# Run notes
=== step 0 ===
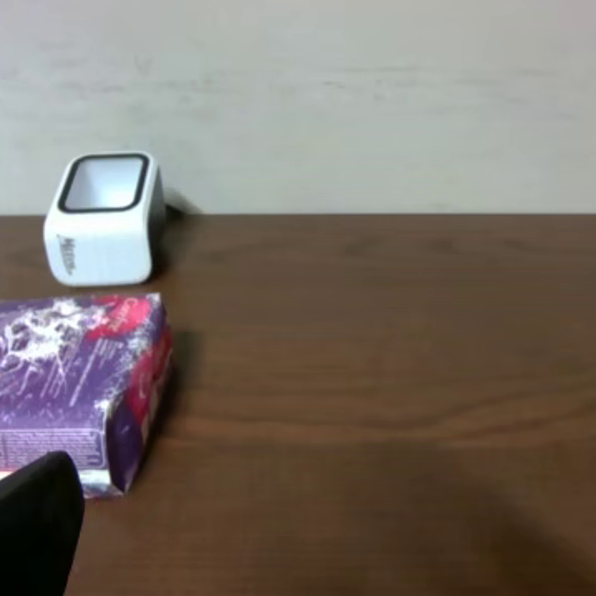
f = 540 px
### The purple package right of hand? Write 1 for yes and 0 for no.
0

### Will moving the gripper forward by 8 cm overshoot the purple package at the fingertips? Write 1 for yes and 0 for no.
0

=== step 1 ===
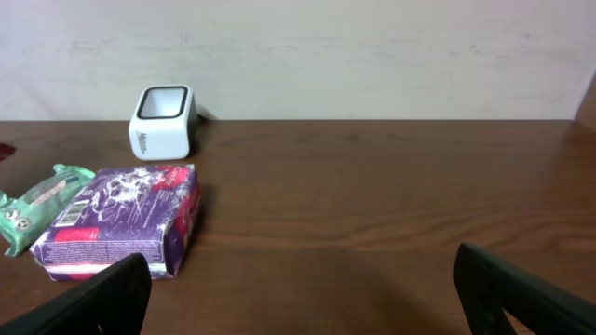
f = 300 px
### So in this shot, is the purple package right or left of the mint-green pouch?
right

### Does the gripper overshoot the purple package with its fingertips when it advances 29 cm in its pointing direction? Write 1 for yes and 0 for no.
1

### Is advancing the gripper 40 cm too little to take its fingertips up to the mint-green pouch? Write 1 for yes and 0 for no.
0

